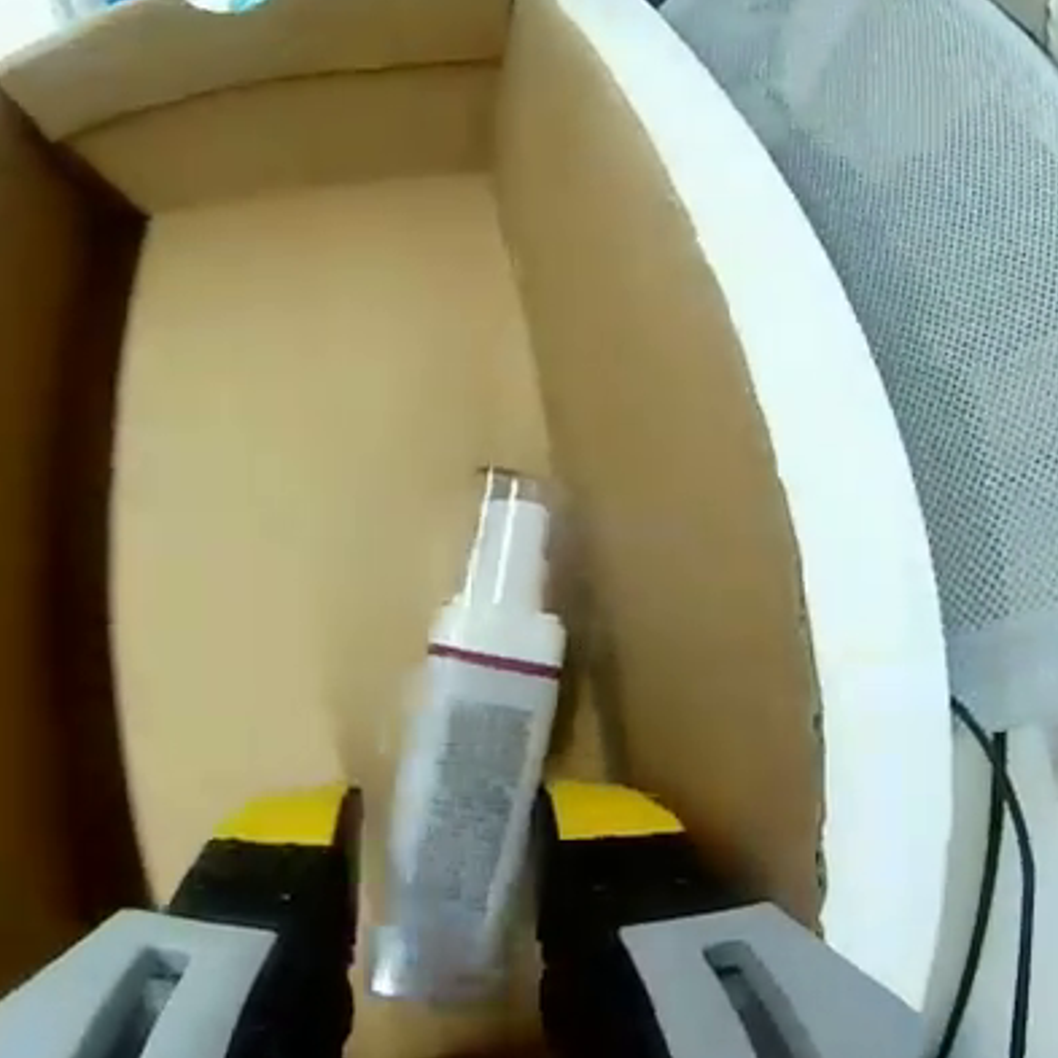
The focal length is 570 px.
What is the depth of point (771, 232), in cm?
18.0
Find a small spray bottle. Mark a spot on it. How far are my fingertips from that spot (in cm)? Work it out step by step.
Where the fingertips would meet: at (438, 753), depth ≈ 12.4 cm
Small spray bottle: at (464, 755), depth ≈ 9.8 cm
Ahead = object depth − fingertip depth = 9.8 − 12.4 = -2.6 cm
Right of the fingertips ≈ 0.5 cm
Down from the fingertips ≈ -1.0 cm
Distance = √(ahead² + right² + down²) = √((-2.6)² + 0.5² + (-1.0)²) = 2.8 cm
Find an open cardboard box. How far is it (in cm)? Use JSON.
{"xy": [294, 432], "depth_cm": 14.8}
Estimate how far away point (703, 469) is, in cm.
7.4
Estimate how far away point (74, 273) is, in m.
0.142
